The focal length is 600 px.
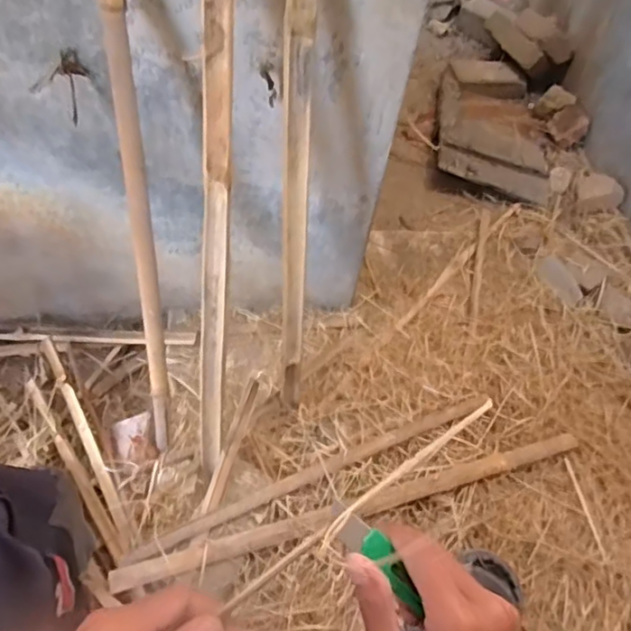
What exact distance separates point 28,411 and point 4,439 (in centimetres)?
5.8

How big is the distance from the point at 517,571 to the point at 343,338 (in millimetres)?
494

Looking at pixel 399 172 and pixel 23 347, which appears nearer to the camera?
pixel 23 347

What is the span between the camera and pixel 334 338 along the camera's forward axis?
1.164 metres

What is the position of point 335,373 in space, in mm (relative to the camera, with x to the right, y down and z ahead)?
(37, 108, 1124)

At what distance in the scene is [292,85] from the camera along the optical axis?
700 millimetres

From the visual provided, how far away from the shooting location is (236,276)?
3.546ft

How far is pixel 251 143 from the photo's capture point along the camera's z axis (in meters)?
0.848

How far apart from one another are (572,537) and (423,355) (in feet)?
1.275

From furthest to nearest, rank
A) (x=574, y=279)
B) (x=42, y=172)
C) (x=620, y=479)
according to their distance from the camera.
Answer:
(x=574, y=279)
(x=620, y=479)
(x=42, y=172)

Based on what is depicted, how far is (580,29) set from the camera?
1593 millimetres

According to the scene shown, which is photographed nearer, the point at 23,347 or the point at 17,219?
the point at 17,219

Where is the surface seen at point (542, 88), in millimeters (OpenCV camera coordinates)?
(627, -627, 1652)

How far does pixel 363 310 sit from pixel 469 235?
33.6 centimetres

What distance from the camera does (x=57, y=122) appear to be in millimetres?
783

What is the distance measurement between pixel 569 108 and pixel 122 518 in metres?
1.430

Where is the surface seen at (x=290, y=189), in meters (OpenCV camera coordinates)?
(-0.034, -0.167, 0.785)

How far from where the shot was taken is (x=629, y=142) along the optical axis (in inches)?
56.14

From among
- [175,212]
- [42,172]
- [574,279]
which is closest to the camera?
[42,172]

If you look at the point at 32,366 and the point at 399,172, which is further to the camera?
the point at 399,172

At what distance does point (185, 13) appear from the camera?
684mm

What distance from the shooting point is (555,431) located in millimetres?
1076

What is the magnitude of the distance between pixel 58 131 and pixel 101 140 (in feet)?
0.184
